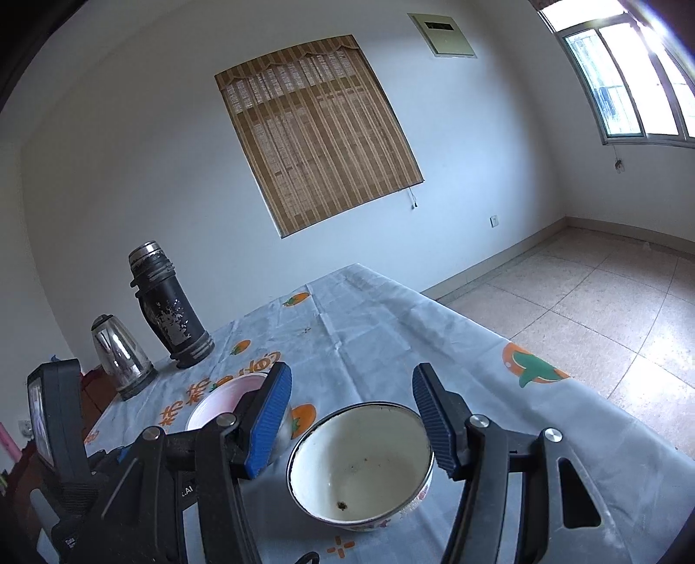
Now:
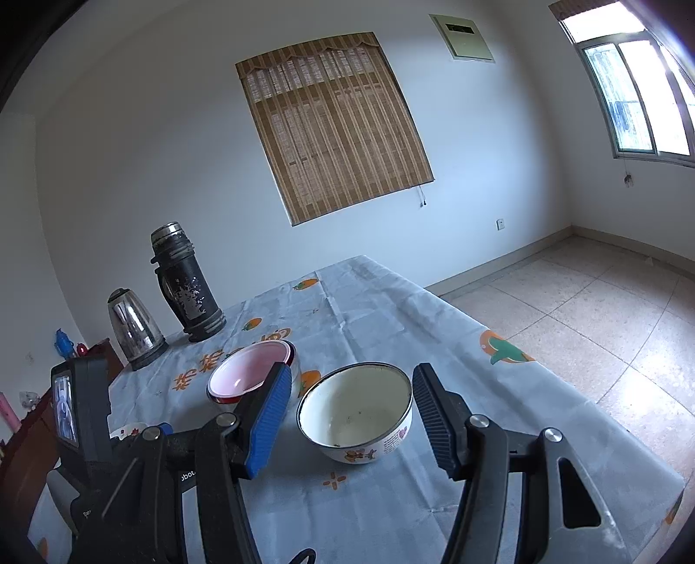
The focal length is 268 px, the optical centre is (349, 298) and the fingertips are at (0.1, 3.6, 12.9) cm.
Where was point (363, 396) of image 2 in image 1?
[368, 444]
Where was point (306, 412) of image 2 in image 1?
[297, 470]
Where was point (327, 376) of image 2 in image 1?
[322, 421]
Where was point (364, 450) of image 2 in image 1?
[375, 522]
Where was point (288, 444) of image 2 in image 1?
[280, 502]
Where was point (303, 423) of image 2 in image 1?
[295, 485]
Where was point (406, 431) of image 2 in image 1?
[426, 489]
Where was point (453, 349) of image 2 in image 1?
[472, 370]
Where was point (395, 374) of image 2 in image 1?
[407, 415]
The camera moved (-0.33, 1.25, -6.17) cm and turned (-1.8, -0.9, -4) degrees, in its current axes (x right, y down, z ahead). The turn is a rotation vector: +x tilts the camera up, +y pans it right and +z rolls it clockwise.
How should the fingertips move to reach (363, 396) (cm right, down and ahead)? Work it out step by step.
Match in image 1: (368, 444)
Lens distortion: too large to triangulate
Estimated depth ~ 26.6 cm
Right of the camera ~ 1.4 cm
Down from the camera ~ 10.3 cm
Offset = (right, down, depth) - fingertips = (1.4, 10.3, 26.6) - (0.1, 3.6, 12.9) = (1.3, 6.7, 13.7) cm
Between the fingers? no
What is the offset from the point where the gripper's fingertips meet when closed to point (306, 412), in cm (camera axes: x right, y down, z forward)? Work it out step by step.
Match in image 1: (297, 470)
Lens distortion: too large to triangulate
Estimated depth ~ 23.9 cm
Right of the camera ~ -4.2 cm
Down from the camera ~ 11.0 cm
Offset = (right, down, depth) - fingertips = (-4.2, 11.0, 23.9) - (0.1, 3.6, 12.9) = (-4.3, 7.4, 11.0) cm
Between the fingers? no
